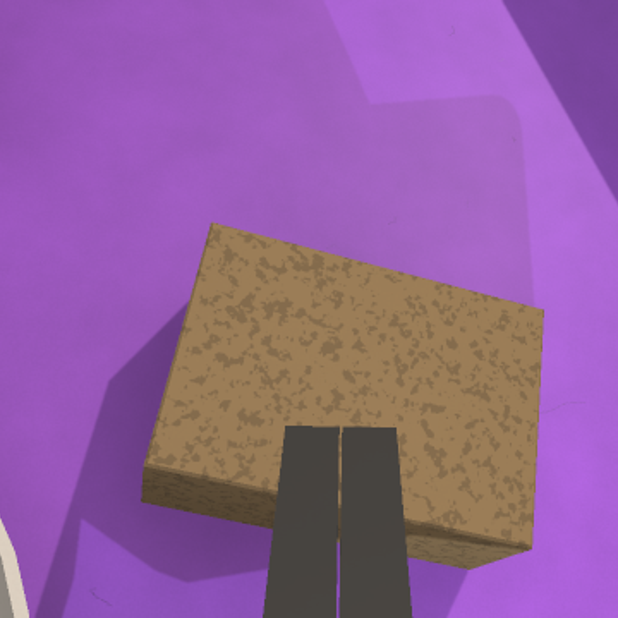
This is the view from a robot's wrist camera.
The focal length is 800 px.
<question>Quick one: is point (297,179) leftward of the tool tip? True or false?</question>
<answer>true</answer>
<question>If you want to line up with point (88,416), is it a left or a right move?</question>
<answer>Left, judging by the image.</answer>
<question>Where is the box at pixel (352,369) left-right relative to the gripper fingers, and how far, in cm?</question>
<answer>0.3 centimetres to the right or so.</answer>
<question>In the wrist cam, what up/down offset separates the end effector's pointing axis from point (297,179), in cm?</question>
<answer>Move 1.2 centimetres up.</answer>
